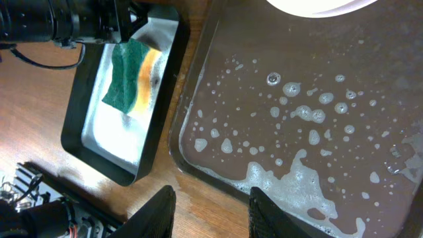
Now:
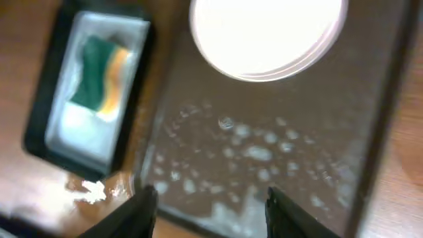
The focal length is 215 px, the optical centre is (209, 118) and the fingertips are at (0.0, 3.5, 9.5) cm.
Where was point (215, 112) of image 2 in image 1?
[262, 67]
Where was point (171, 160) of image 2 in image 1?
[210, 117]
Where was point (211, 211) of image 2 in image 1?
[250, 173]
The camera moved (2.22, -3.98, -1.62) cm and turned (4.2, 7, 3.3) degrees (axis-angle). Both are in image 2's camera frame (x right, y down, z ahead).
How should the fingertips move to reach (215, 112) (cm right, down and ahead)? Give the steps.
Match in image 1: (262, 67)
Lens distortion: small
Corrected for the turn = (262, 67) rotated by (-4.2, -7, -3.3) degrees = (232, 82)
Disparity in y = 82 - 112 = -30 px
Pixels from centre = 82 - 118 = -36 px
Depth = (focal length * move down - pixels from centre * move ahead) / disparity = (215 * (-3.98) - (-36) * (-1.62)) / (-30) = (-855.7 - 58.32) / (-30) = -914.02 / (-30) = 30.5 cm
Right of the camera = (x - centre x) * depth / focal length = (215 - 209) * 30.5 / 215 = 0.9 cm
Down from the camera = (y - centre y) * depth / focal length = (112 - 118) * 30.5 / 215 = -0.9 cm
From the fingertips = (right, down, depth) - fingertips = (0.9, -0.9, 30.5) - (0.0, 3.5, 9.5) = (0.9, -4.4, 21.0) cm
Between the fingers? no
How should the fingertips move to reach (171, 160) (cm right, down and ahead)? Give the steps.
Match in image 1: (210, 117)
Lens distortion: small
Corrected for the turn = (210, 117) rotated by (-4.2, -7, -3.3) degrees = (184, 134)
Disparity in y = 134 - 160 = -26 px
Pixels from centre = 134 - 118 = 16 px
Depth = (focal length * move down - pixels from centre * move ahead) / disparity = (215 * (-3.98) - 16 * (-1.62)) / (-26) = (-855.7 - (-25.92)) / (-26) = -829.78 / (-26) = 31.9 cm
Right of the camera = (x - centre x) * depth / focal length = (171 - 209) * 31.9 / 215 = -5.6 cm
Down from the camera = (y - centre y) * depth / focal length = (160 - 118) * 31.9 / 215 = 6.2 cm
From the fingertips = (right, down, depth) - fingertips = (-5.6, 6.2, 31.9) - (0.0, 3.5, 9.5) = (-5.6, 2.7, 22.4) cm
Between the fingers? no
